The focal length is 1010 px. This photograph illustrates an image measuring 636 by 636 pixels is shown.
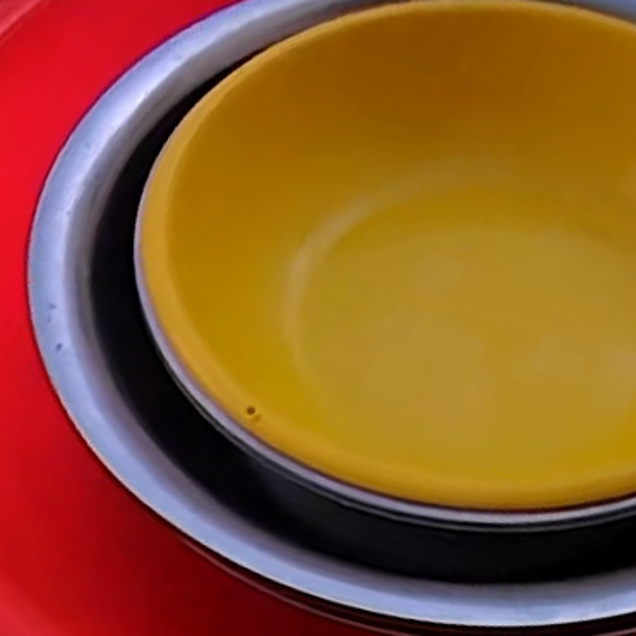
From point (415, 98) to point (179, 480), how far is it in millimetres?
339

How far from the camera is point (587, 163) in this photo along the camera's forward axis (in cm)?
67.0

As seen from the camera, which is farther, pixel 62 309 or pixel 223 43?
pixel 223 43

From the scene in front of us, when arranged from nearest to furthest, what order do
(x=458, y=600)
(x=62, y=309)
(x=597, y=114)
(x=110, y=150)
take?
(x=458, y=600) → (x=62, y=309) → (x=110, y=150) → (x=597, y=114)

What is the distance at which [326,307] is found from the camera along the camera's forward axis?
0.711 meters

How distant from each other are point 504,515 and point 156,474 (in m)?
0.159

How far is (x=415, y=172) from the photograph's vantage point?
701mm

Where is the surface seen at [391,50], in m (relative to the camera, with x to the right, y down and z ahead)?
(0.050, -0.179, 0.683)

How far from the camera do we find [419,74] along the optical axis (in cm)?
68.6

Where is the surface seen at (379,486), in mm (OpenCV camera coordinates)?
(27, 75, 448)

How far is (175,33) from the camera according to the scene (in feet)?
2.180

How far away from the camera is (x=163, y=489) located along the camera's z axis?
0.462 metres

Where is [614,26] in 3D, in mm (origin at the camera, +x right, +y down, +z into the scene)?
(195, -192, 657)

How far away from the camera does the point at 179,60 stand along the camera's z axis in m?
0.654

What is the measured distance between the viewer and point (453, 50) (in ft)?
2.227

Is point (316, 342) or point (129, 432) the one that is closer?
point (129, 432)

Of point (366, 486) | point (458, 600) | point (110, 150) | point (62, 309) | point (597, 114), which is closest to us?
point (458, 600)

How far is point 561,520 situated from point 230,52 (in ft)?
1.250

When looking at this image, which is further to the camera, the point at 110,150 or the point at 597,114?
the point at 597,114

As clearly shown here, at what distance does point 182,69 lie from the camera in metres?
0.651

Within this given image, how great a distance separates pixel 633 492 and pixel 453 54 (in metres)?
0.356

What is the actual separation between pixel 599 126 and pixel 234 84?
0.242 m
